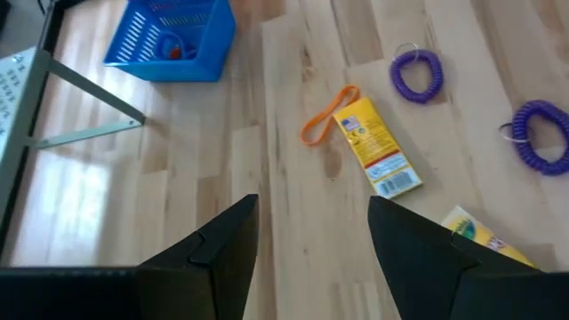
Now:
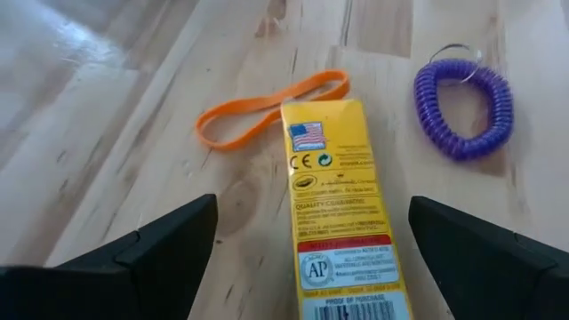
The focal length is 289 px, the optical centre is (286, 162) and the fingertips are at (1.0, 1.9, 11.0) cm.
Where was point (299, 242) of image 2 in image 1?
[364, 165]
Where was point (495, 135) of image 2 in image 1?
[435, 84]
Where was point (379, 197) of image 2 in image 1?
[389, 135]
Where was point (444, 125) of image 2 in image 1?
[409, 90]
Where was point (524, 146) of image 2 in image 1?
[454, 81]
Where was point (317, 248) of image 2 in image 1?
[372, 164]
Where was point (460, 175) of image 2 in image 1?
[426, 110]
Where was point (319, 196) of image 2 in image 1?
[365, 145]
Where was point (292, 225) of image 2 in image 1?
[359, 161]
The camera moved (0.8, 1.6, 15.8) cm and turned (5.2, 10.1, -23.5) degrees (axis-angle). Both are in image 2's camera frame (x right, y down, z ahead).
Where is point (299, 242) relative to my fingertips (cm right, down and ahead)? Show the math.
Match in image 1: (364, 165)
Lens distortion: small, but the shift is too small to rely on once the turn is undone
Depth: about 10.1 cm
Right of the camera = (x - centre x) * depth / focal length = (299 - 286) * 10.1 / 289 = 0.5 cm
Down from the camera = (y - centre y) * depth / focal length = (242 - 162) * 10.1 / 289 = 2.8 cm
From the fingertips = (right, down, depth) - fingertips = (0.5, 2.8, 10.1) - (1.0, 1.9, 11.0) = (-0.5, 0.9, -0.9) cm
Would closing now pinch that exact spot? yes
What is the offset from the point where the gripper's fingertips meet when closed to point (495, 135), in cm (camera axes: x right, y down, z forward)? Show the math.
Match in image 1: (435, 84)
Lens distortion: small
Corrected for the turn = (435, 84) rotated by (-5.2, -10.1, 23.5) degrees = (387, 166)
Shift in x = 387 - 495 = -108 px
Pixels from centre = 387 - 286 = 101 px
Depth = (focal length * move right - pixels from centre * move ahead) / shift = (289 * 0.8 - 101 * 15.8) / (-108) = (231.2 - 1595.8) / (-108) = -1364.6 / (-108) = 12.6 cm
Right of the camera = (x - centre x) * depth / focal length = (495 - 286) * 12.6 / 289 = 9.1 cm
Down from the camera = (y - centre y) * depth / focal length = (135 - 162) * 12.6 / 289 = -1.2 cm
From the fingertips = (right, down, depth) - fingertips = (9.1, -1.2, 12.6) - (1.0, 1.9, 11.0) = (8.1, -3.1, 1.6) cm
Would closing now pinch that exact spot? no
